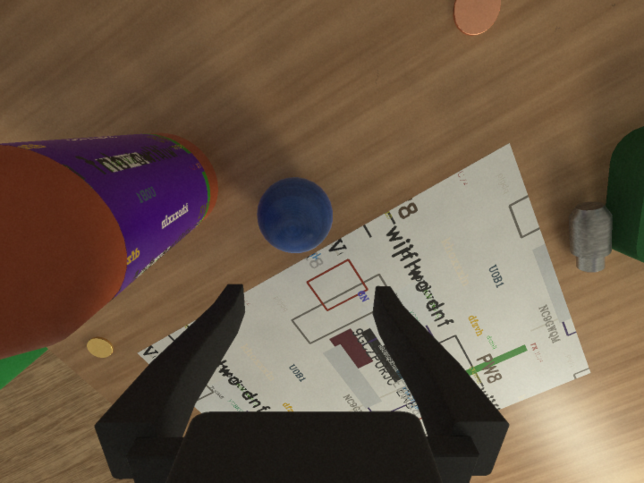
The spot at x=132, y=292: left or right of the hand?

left

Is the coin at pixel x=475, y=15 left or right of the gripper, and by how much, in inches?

right: 3.4

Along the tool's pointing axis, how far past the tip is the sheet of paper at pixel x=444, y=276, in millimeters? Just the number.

44

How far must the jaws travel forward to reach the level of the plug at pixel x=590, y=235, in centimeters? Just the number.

2.5

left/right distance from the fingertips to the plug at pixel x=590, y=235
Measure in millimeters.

right: 170

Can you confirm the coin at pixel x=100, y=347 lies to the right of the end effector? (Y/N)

N

